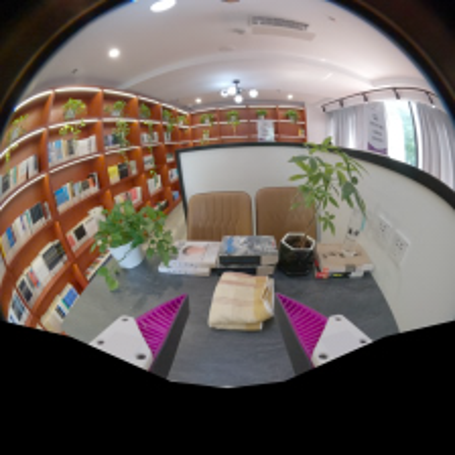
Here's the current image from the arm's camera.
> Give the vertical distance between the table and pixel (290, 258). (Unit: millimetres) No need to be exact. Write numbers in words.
Seventy-two millimetres
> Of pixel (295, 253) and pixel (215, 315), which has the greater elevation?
Pixel (295, 253)
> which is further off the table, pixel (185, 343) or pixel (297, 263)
Pixel (297, 263)
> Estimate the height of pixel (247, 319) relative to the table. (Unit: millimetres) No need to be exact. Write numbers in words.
Forty-one millimetres
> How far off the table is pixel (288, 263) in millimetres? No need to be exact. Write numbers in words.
Forty-eight millimetres
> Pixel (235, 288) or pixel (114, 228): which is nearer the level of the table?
Pixel (235, 288)
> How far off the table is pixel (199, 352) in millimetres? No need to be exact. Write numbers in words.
Zero millimetres
